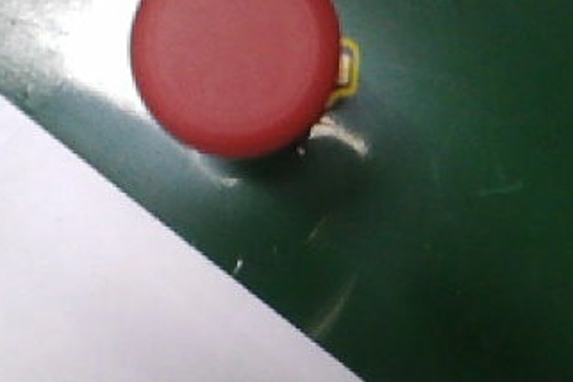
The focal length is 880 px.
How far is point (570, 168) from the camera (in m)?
0.227
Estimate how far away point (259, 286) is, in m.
0.231
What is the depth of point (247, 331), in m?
0.298
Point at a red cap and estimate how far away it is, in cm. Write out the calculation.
Location: (236, 33)
Edges: (131, 48), (338, 48)
Span in pixels = 338 - 131 = 207 px
Actual span ≈ 3.8 cm
Distance from the camera = focal length · actual span / span in pixels = 880 · 3.8 / 207 = 16.2 cm
